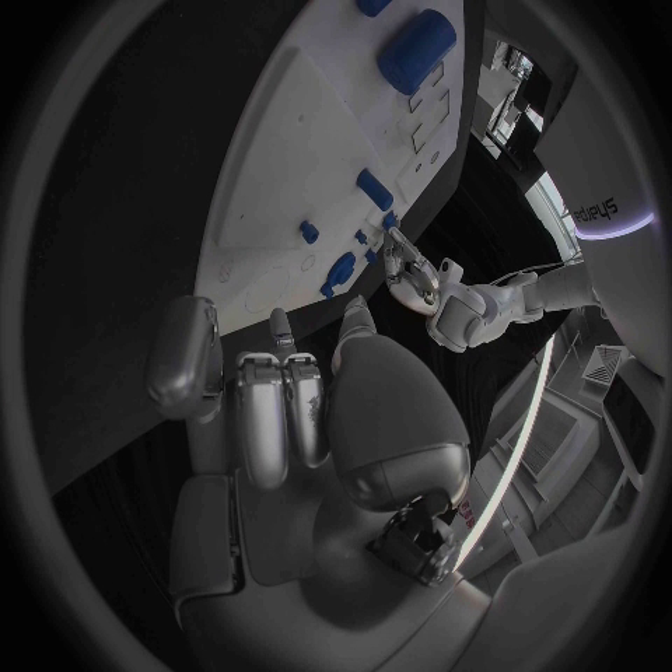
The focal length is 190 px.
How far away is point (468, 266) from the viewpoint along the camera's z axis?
1.150 meters

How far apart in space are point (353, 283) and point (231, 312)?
1.177 feet

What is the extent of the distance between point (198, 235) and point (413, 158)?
277 mm

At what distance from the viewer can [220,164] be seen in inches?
3.36

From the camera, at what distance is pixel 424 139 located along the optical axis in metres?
0.162

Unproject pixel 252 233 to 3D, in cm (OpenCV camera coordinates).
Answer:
(-5.7, -6.0, 12.1)

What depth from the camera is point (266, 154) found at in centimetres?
8.5

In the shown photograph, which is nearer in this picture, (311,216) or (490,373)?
(311,216)

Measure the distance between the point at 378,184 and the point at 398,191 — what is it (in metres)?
0.146

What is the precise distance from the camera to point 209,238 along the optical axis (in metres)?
0.111

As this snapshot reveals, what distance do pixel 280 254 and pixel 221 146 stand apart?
0.360ft

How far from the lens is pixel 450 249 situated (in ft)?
3.917

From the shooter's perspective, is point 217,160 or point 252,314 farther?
point 252,314

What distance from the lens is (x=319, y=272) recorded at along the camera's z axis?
0.286 meters

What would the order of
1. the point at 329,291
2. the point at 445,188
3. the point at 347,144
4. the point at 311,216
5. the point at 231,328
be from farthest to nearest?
the point at 445,188
the point at 329,291
the point at 231,328
the point at 311,216
the point at 347,144

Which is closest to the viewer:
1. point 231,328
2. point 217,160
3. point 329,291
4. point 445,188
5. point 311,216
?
point 217,160

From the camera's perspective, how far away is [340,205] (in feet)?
0.567

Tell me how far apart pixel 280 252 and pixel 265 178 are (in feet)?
0.287

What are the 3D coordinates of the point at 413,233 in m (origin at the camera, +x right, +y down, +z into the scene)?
(0.280, -0.280, 0.568)

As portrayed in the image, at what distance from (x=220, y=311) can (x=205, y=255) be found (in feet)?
0.216

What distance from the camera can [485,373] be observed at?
1.217 m

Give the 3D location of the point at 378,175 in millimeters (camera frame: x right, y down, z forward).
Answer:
(52, -141, 174)

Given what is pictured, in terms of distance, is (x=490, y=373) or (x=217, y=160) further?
(x=490, y=373)
